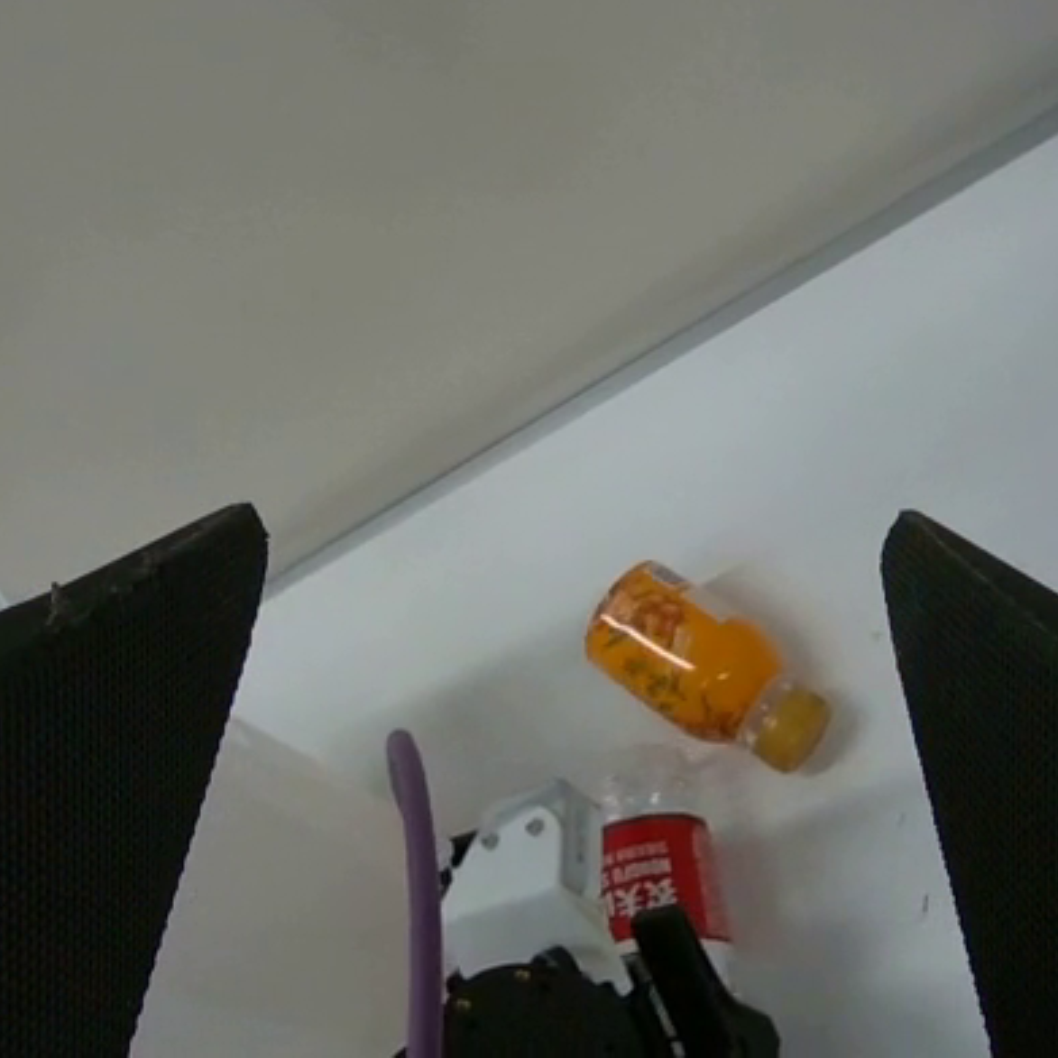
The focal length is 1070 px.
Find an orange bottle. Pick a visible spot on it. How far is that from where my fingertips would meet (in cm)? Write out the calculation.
Where the fingertips would meet: at (569, 537), depth ≈ 14.9 cm
Orange bottle: at (699, 664), depth ≈ 50.3 cm
Forward = object depth - fingertip depth = 50.3 - 14.9 = 35.4 cm
Right of the fingertips ≈ 4.8 cm
Down from the fingertips ≈ 10.6 cm
Distance = √(forward² + right² + down²) = √(35.4² + 4.8² + 10.6²) = 37.3 cm
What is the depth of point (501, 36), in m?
0.522
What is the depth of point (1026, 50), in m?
0.612
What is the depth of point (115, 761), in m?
0.108
